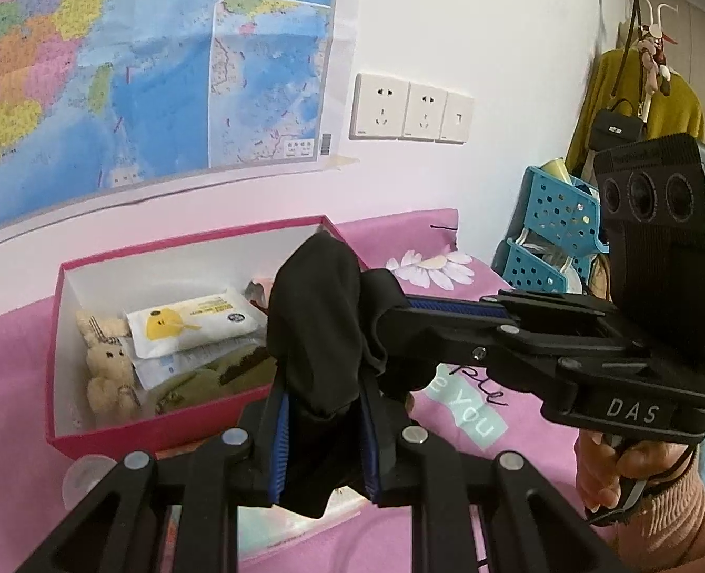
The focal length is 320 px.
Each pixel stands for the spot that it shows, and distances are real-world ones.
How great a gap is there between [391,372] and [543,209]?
2.660 ft

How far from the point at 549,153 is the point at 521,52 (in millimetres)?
391

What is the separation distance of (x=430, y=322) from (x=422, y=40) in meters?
0.424

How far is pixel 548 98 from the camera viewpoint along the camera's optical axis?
0.604m

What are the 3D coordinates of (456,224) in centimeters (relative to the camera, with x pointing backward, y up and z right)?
(-59.6, 11.8, 20.2)

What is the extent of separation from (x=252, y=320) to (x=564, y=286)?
78.3cm

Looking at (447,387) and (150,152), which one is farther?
(447,387)

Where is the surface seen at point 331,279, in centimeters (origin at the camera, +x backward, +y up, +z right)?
(-10.4, 0.2, -0.7)

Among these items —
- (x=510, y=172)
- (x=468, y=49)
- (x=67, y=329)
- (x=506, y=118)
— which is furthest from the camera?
(x=510, y=172)

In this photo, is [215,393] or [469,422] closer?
[215,393]

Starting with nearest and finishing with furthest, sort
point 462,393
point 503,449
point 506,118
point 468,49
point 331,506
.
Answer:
point 331,506, point 503,449, point 462,393, point 468,49, point 506,118

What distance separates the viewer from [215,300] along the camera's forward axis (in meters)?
0.310

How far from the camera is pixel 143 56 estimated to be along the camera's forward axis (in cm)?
18.6

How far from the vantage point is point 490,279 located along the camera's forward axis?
0.498m

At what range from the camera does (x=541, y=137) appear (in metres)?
0.679

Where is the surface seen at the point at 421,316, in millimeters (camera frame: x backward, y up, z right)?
(-109, -10, 24)

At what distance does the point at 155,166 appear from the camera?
0.848 ft

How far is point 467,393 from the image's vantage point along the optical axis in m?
0.318

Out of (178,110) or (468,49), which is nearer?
(178,110)

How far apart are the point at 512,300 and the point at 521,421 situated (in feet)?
0.796

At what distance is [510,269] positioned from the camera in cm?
85.6

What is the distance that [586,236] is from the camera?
64.3 centimetres

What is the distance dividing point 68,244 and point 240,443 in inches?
12.53
